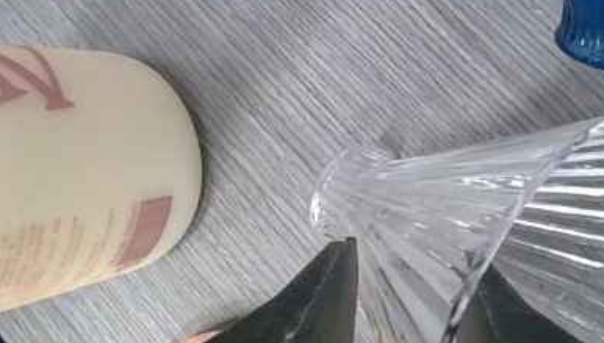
> Compare the depth of point (290, 334) and point (151, 83); which is closer to the camera? Tell me briefly.
Closer: point (290, 334)
> How much farther from the viewer is point (191, 11) than point (482, 19)? Use centimetres. Tell me briefly.
It's 5.3 cm deeper.
> which is deeper point (165, 227) or point (582, 148)
Tell me briefly.
It would be point (165, 227).
> What's the depth to point (230, 14)? Use centimetres. Tell me briefly.
Close to 23.2 cm.
